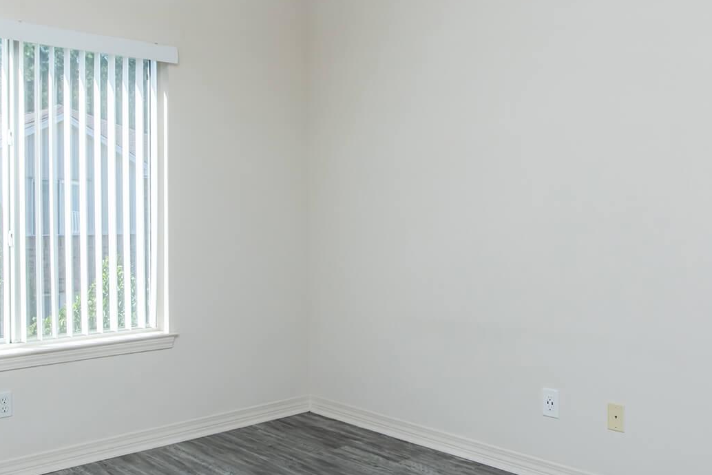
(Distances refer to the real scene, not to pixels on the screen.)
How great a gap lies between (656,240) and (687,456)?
0.84 meters

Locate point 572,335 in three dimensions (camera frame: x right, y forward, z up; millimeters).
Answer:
(924, 3376, -425)

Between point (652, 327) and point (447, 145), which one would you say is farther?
point (447, 145)

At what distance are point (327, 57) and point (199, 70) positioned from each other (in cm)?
84

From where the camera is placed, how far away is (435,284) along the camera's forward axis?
3.91 metres

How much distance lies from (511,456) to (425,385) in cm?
57

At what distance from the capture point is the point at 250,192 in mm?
4231

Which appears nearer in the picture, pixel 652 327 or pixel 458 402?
pixel 652 327

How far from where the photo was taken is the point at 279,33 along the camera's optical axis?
14.4 feet

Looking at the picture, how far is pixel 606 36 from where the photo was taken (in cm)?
324

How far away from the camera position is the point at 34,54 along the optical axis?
11.0ft

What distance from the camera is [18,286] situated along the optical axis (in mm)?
3317

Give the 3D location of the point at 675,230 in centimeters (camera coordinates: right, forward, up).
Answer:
(123, 307, 3)

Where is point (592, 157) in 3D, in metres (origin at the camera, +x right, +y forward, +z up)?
(0.99, 3.30, 0.34)

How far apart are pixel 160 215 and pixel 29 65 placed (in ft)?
3.25

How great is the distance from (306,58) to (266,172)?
2.57 ft

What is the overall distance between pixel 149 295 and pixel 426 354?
149 cm

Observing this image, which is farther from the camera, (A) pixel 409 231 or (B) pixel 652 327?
(A) pixel 409 231

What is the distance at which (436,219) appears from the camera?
389cm

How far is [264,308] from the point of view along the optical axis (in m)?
4.31

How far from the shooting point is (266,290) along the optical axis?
4.32 metres
